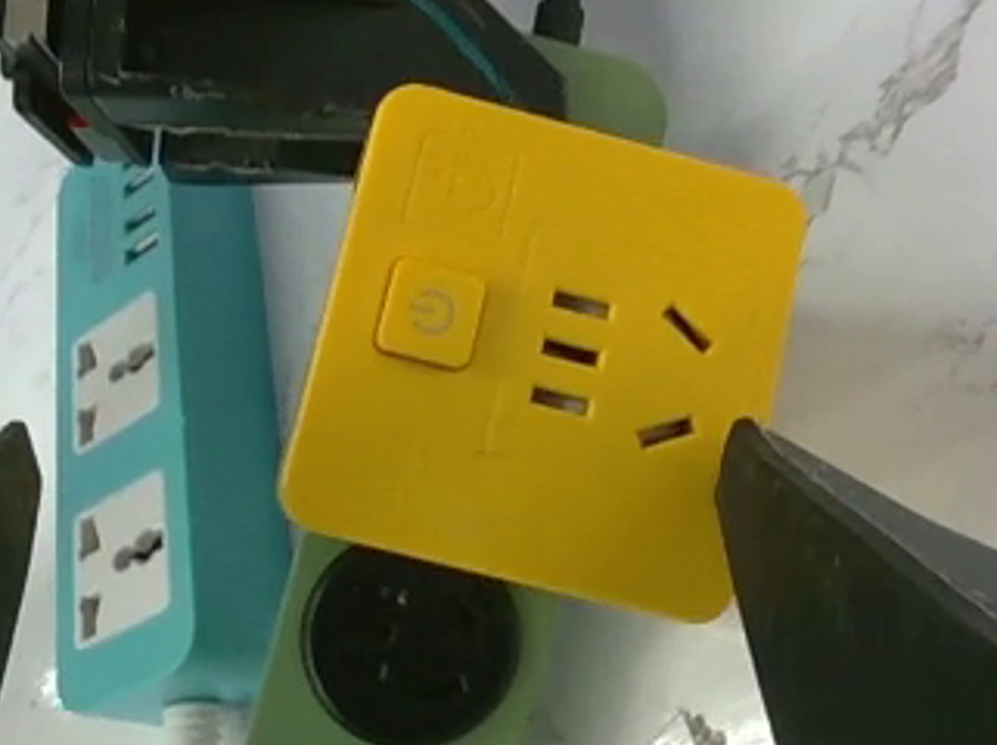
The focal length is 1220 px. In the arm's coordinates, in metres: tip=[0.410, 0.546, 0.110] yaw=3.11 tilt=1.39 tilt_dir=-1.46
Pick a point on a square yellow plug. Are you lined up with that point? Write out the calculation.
Square yellow plug: pixel (560, 302)
Spot straight below the gripper: (398, 469)
Offset right in the picture ≈ 0.020 m
Offset up in the picture ≈ 0.021 m
Picture right, in the arm's axes = (cos(yaw), sin(yaw)) = (cos(3.11), sin(3.11)) = (-1.000, 0.032)
Picture up, in the arm's axes = (-sin(yaw), cos(yaw)) = (-0.032, -1.000)
Move = offset right · picture right + offset up · picture up = 0.020 · (-1.000, 0.032) + 0.021 · (-0.032, -1.000) = (-0.021, -0.020) m
New position = tip + move = (0.410, 0.546) + (-0.021, -0.020) = (0.389, 0.526) m
Distance to move = √((-0.021)² + (-0.020)²) = 0.029 m
Lined up (within 0.02 m)? 0.029 ≥ 0.02, so no
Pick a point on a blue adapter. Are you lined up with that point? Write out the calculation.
Blue adapter: pixel (172, 529)
Spot straight below the gripper: (398, 469)
Offset right in the picture ≈ -0.112 m
Offset up in the picture ≈ 0.028 m (measured in the arm's xy plane; from this camera angle, the point appears below the landing spot)
Picture right, in the arm's axes = (cos(yaw), sin(yaw)) = (cos(3.11), sin(3.11)) = (-1.000, 0.032)
Picture up, in the arm's axes = (-sin(yaw), cos(yaw)) = (-0.032, -1.000)
Move = offset right · picture right + offset up · picture up = -0.112 · (-1.000, 0.032) + 0.028 · (-0.032, -1.000) = (0.111, -0.032) m
New position = tip + move = (0.410, 0.546) + (0.111, -0.032) = (0.521, 0.514) m
Distance to move = √(0.111² + (-0.032)²) = 0.116 m
Lined up (within 0.02 m)? 0.116 ≥ 0.02, so no
